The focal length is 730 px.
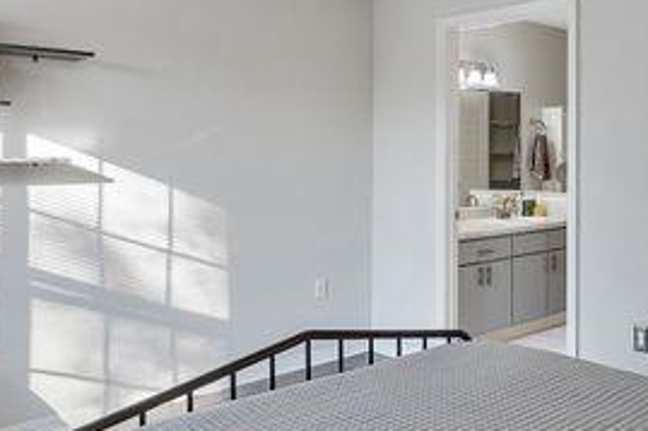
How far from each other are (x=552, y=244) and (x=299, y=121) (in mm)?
2080

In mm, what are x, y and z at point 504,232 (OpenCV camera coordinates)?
(1210, 108, 4701)

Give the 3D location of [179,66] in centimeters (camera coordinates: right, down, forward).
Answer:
(-73, -79, 395)

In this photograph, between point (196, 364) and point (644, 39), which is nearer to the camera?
point (644, 39)

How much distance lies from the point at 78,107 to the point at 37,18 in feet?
1.42

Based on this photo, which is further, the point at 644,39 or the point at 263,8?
the point at 263,8

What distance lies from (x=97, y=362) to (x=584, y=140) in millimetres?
2608

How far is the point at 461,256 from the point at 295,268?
1.01 m

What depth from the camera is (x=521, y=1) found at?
3.69m

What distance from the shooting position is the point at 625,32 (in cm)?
320

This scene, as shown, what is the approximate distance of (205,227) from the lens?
4085mm

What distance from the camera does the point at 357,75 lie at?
4632mm

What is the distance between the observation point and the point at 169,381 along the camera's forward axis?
4022 mm

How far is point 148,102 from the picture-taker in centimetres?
385

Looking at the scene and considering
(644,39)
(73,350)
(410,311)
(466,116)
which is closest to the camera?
(644,39)

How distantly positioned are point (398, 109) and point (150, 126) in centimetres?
150

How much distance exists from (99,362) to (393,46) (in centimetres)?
243

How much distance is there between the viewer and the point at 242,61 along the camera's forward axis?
417 centimetres

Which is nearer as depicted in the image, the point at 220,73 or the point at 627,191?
the point at 627,191

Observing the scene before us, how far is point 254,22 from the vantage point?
4187 millimetres

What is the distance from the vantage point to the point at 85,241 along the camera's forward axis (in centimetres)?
373

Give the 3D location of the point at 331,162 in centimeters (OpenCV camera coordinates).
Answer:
(7, -34, 456)

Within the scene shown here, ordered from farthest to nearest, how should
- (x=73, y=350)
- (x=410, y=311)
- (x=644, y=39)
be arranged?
(x=410, y=311) > (x=73, y=350) > (x=644, y=39)
